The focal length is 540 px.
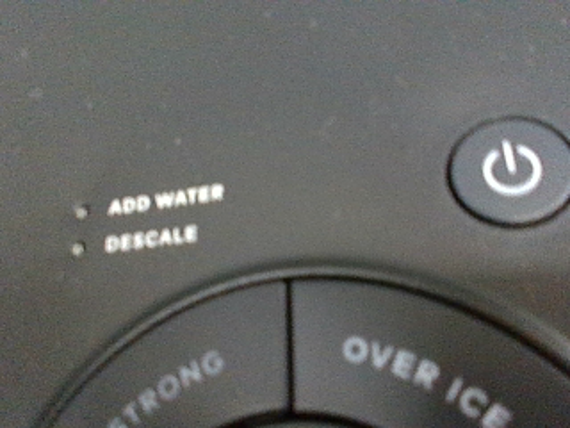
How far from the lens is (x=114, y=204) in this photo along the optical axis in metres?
0.07

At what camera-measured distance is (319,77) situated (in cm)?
6.6

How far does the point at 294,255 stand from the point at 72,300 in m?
0.03

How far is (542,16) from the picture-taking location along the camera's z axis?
6.1 centimetres

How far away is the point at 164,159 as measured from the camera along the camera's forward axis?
2.65 inches

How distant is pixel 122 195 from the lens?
67 mm

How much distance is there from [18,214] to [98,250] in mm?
14

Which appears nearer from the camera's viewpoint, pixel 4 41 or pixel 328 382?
pixel 328 382

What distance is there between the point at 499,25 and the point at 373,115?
0.02 m

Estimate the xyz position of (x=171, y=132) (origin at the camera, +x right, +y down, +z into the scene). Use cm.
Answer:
(-1.5, -1.0, 6.8)

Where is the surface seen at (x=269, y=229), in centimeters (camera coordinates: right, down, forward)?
(-0.3, 0.2, 6.0)

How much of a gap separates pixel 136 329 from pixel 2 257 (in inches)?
0.88

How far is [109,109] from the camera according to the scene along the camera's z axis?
0.07 metres

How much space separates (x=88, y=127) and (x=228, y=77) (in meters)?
0.02

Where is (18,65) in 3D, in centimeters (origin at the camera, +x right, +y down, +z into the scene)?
(-4.0, -2.2, 8.0)

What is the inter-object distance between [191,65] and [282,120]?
16mm

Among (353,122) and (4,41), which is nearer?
(353,122)

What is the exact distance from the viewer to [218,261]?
6.1cm

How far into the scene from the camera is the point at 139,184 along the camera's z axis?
67mm

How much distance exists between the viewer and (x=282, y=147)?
6.4 centimetres
